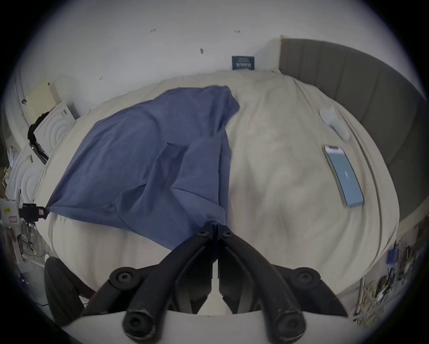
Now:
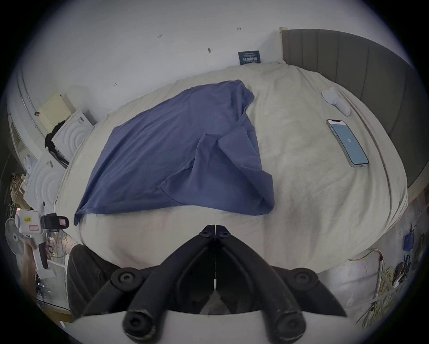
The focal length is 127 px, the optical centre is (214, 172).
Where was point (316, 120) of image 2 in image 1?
[310, 145]
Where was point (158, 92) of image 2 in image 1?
[141, 91]
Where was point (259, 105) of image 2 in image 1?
[244, 120]
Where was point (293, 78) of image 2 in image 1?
[287, 90]
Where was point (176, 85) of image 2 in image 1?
[161, 85]
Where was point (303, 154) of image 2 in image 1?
[291, 194]
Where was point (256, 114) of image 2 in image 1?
[238, 132]
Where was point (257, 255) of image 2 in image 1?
on the gripper
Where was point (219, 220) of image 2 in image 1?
hidden
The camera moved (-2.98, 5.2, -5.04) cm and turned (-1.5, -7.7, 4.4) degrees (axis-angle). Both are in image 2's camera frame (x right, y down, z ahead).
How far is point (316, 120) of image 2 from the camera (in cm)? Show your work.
Same point in image 1: (310, 145)
Lens distortion: too large to triangulate
Depth: about 23.2 cm
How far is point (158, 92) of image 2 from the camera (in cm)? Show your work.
Same point in image 1: (141, 91)
Lens distortion: too large to triangulate
Depth: about 70.0 cm
